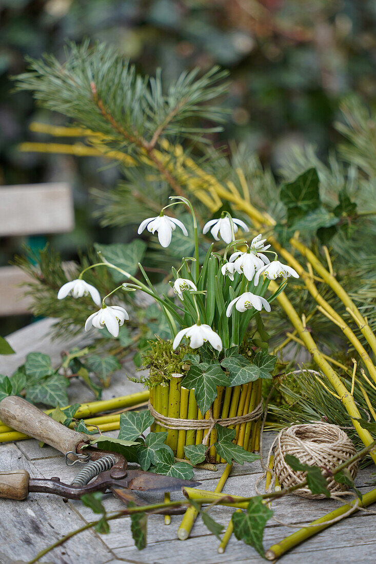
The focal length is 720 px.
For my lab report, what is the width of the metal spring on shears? 1.3 cm
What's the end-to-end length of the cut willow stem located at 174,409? 7.1 cm
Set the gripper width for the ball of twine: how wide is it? 6.9 cm
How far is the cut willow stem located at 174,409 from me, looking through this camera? 64.5 cm
